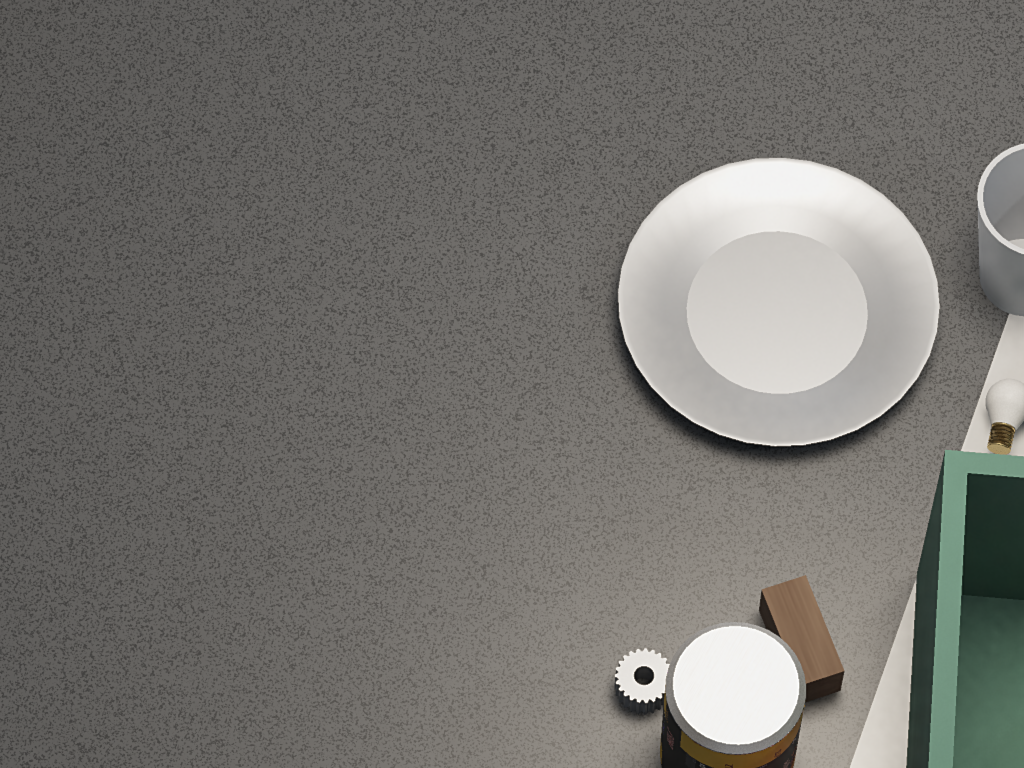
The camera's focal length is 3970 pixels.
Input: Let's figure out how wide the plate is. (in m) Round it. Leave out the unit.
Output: 0.2
